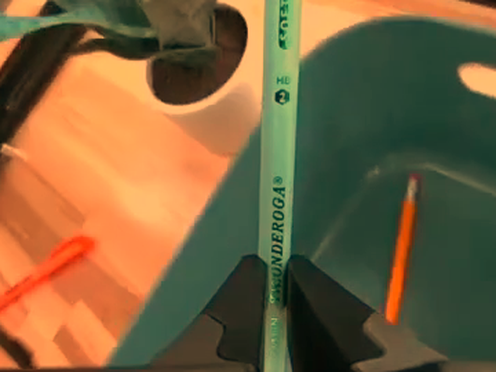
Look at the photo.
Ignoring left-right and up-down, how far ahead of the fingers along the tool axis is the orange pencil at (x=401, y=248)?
16 centimetres in the pointing direction.
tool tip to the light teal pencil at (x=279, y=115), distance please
Around 4 centimetres, I'd say.
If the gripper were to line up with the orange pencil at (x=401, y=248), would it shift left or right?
That's right.
